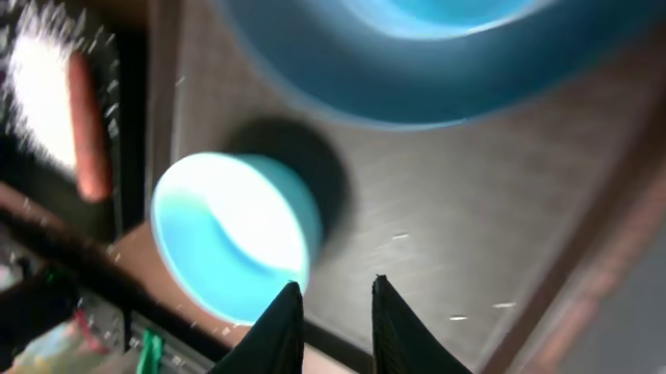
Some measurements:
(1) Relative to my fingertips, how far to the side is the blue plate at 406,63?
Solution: Just about 0.040 m to the right.
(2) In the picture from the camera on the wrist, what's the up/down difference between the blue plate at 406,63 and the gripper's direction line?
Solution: Moving 0.056 m up aligns it.
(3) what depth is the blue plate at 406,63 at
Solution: The blue plate at 406,63 sits about 0.179 m away.
